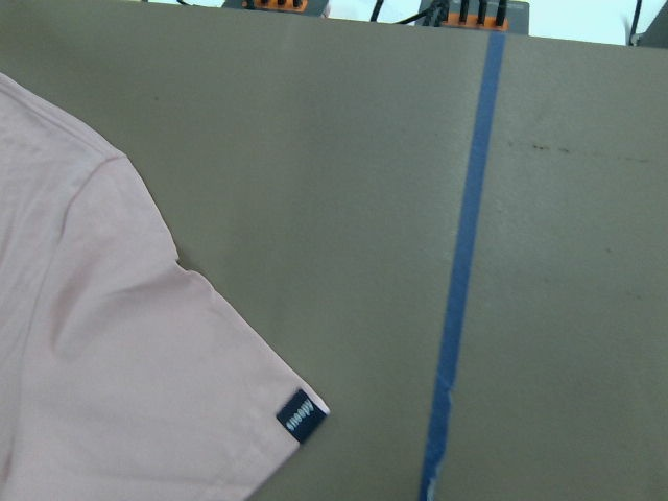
Operator: Pixel 185,461 vs pixel 20,212, which is nearer the lens?
Robot: pixel 185,461
Operator: Along the viewing direction, how far away is pixel 427,456? Give it in cm.
Robot: 23.8 cm
Operator: Give me the depth of pixel 434,293. Give it in cm.
Robot: 26.3 cm
Operator: Can you estimate how far pixel 185,461 is from pixel 427,456? Give it in cm.
Robot: 12.3 cm
Operator: how far away is pixel 434,293 from pixel 100,284
Give it in cm.
Robot: 19.4 cm
